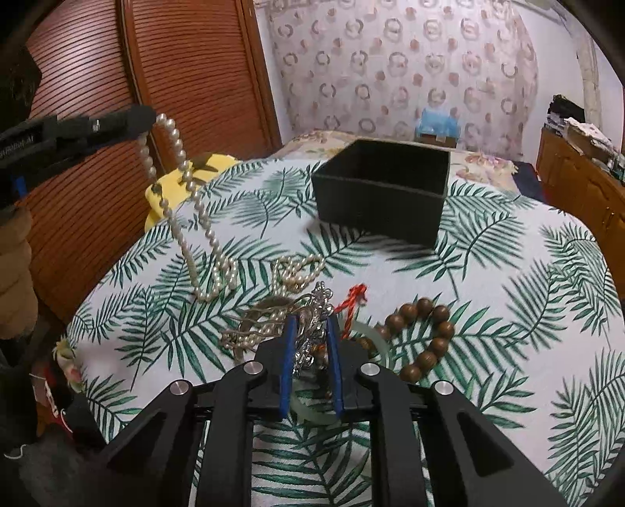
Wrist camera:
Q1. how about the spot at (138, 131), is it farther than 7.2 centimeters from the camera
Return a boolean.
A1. True

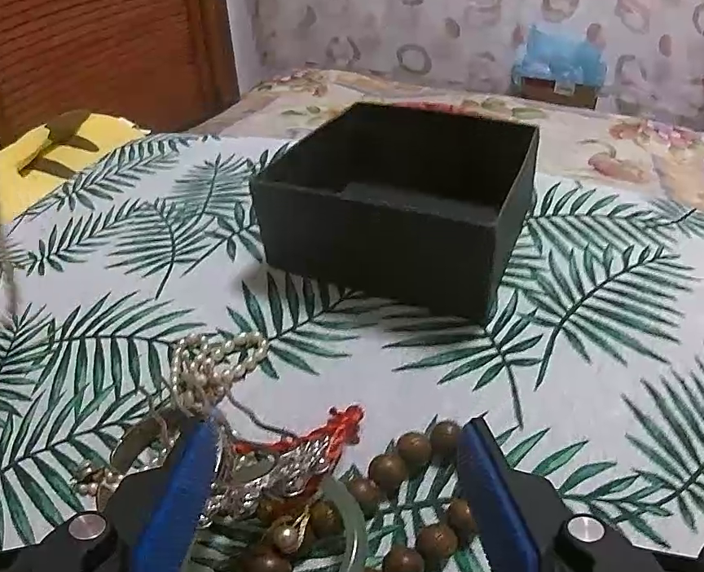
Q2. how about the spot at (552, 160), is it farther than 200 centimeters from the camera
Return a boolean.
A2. False

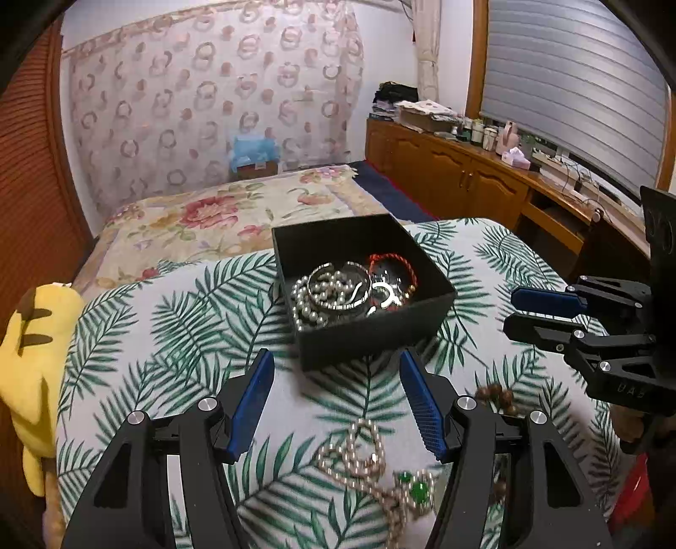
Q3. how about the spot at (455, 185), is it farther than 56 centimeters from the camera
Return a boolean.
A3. True

